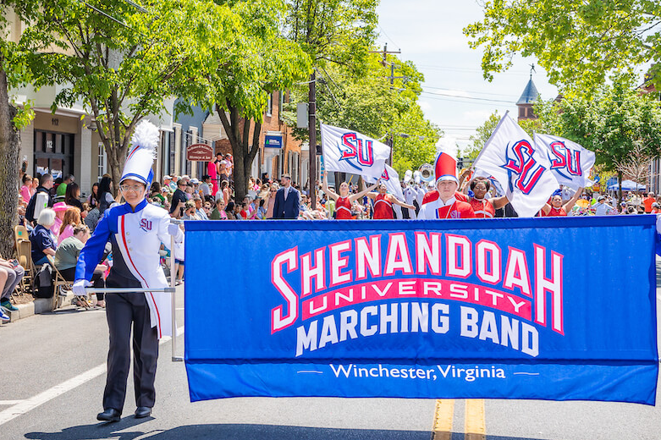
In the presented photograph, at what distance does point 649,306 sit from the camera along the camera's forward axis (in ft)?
20.4

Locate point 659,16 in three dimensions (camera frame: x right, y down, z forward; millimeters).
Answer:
(9007, -5574, 25062)

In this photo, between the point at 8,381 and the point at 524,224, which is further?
the point at 8,381

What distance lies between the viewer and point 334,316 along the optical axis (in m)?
6.62

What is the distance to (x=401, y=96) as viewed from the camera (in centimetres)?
7163

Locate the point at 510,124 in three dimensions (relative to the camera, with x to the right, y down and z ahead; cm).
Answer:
(260, -137, 1336)

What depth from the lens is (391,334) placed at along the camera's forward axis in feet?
21.5

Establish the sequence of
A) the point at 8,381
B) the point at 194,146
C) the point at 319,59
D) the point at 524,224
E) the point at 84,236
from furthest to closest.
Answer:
the point at 319,59 > the point at 194,146 > the point at 84,236 > the point at 8,381 > the point at 524,224

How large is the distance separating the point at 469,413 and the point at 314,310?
1628mm

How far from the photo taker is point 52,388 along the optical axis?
27.5 feet

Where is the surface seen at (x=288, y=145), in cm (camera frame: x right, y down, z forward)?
(-299, -527, 6702)

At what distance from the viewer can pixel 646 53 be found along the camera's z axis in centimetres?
2668

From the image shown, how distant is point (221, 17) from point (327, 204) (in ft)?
18.0

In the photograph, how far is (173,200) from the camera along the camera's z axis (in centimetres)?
1913

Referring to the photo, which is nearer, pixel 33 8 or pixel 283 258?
pixel 283 258

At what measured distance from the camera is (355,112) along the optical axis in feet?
177

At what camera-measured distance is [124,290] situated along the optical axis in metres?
6.87

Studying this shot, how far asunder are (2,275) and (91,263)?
20.3ft

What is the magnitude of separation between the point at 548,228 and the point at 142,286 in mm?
3056

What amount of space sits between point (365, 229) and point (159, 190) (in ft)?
51.3

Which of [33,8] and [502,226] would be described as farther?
[33,8]

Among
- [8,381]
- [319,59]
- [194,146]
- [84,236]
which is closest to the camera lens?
[8,381]

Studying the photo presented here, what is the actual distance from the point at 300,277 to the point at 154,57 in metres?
14.3
